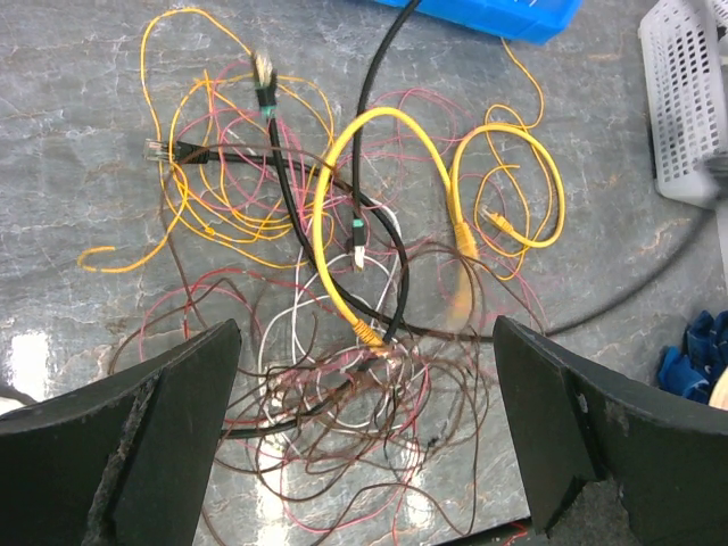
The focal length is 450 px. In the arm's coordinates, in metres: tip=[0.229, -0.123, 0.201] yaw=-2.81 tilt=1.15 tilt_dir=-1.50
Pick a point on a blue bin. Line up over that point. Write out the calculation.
Blue bin: at (535, 22)
Going straight down, the gripper lands at: (236, 349)
Offset right in the picture ≈ 0.265 m
Offset up in the picture ≈ 0.328 m
Picture right, in the arm's axes = (cos(yaw), sin(yaw)) = (cos(-2.81), sin(-2.81)) = (-0.946, -0.326)
Picture up, in the arm's axes = (-sin(yaw), cos(yaw)) = (0.326, -0.946)
Move = offset right × picture right + offset up × picture up = 0.265 × (-0.946, -0.326) + 0.328 × (0.326, -0.946) = (-0.144, -0.397) m
New position = tip + move = (0.229, -0.123) + (-0.144, -0.397) = (0.085, -0.520) m
Length of the move = √((-0.144)² + (-0.397)²) = 0.422 m
Lined up before moving (within 0.02 m)? 0.422 ≥ 0.02, so no
